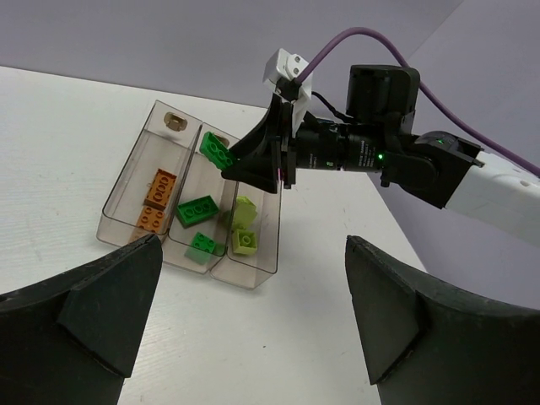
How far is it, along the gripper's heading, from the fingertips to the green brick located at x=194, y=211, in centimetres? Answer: Around 22.8 centimetres.
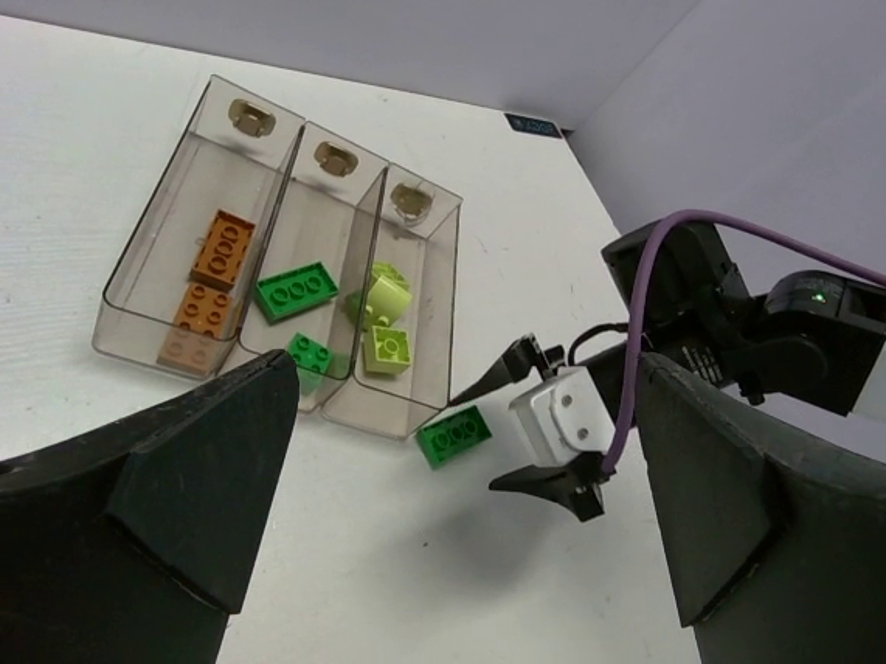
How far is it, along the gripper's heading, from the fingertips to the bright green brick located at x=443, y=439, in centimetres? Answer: Around 14.4 centimetres.
